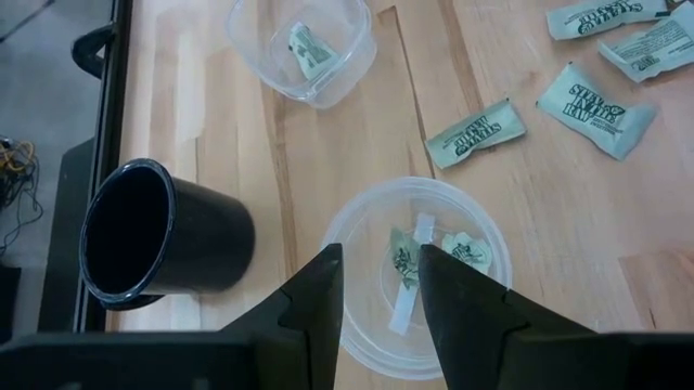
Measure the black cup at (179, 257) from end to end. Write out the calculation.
Physical size: about 12.2 cm
Endpoints: (86, 214), (233, 283)
Size in pixels = sqrt((233 - 86)^2 + (283 - 214)^2) = 162 px
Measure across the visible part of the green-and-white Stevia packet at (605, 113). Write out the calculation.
Physical size: about 5.8 cm
Endpoints: (555, 80), (641, 137)
Size in pixels = sqrt((641 - 555)^2 + (137 - 80)^2) = 103 px
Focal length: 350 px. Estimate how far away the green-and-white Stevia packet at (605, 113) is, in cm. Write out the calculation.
Distance from the camera = focal length * physical size / size in pixels = 350 * 5.8 / 103 = 19.7 cm
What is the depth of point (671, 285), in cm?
17.9
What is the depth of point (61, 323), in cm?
182.3
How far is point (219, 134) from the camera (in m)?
0.353
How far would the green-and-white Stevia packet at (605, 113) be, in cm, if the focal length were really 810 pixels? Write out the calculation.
Distance from the camera = focal length * physical size / size in pixels = 810 * 5.8 / 103 = 45.6 cm
